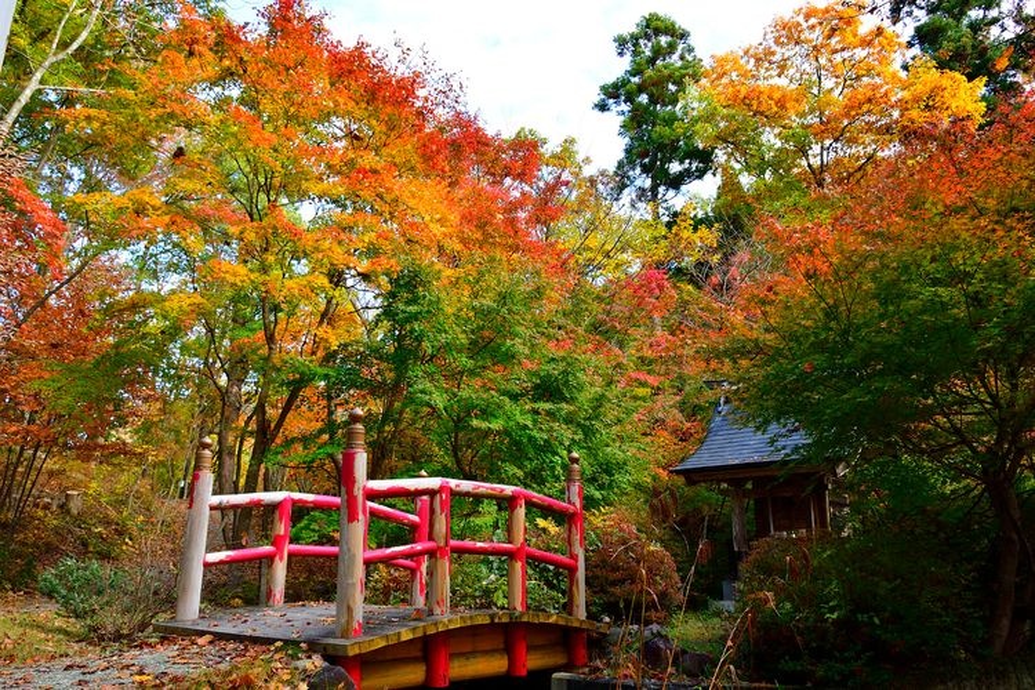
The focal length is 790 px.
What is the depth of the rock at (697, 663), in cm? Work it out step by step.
Opposite edges: (676, 664), (714, 663)
Physical size ≈ 39.3 cm
Size in the image = √((714 - 676)² + (664 - 663)²) = 38 px
Distance = focal length × physical size / size in the image = 790 × 39.3 / 38 = 817.0 cm
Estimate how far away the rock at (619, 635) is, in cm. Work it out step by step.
Opposite edges: (605, 637), (636, 636)
Physical size ≈ 35.6 cm
Size in the image = √((636 - 605)² + (637 - 636)²) = 31 px
Distance = focal length × physical size / size in the image = 790 × 35.6 / 31 = 907.2 cm
